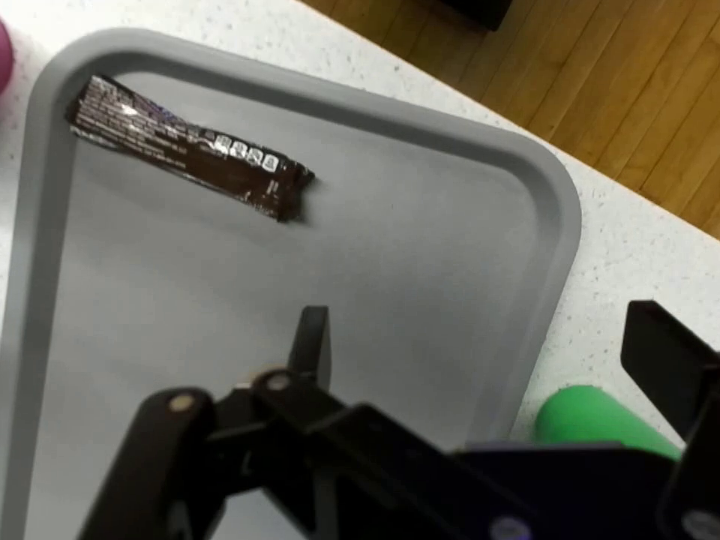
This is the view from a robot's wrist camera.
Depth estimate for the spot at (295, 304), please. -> 32.9cm
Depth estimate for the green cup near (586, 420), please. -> 30.6cm
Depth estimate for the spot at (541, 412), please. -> 34.2cm
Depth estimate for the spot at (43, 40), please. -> 28.8cm
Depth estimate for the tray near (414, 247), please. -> 32.2cm
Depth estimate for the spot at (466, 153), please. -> 31.0cm
